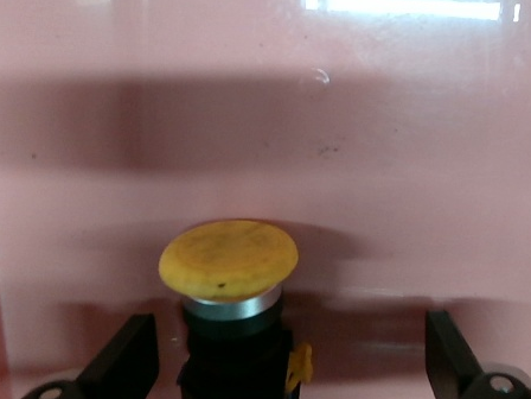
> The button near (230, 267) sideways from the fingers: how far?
left 0.6 inches
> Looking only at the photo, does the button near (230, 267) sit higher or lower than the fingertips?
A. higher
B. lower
A
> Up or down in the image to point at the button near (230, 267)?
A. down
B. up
B
